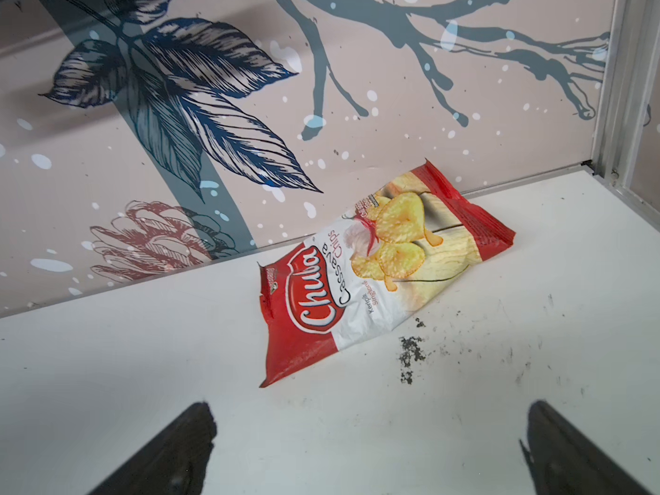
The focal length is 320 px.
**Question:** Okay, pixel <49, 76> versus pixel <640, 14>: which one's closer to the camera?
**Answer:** Pixel <640, 14>.

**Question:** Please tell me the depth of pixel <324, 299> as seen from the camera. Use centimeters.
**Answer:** 36.2 centimetres.

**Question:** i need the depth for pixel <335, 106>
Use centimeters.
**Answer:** 43.5 centimetres.

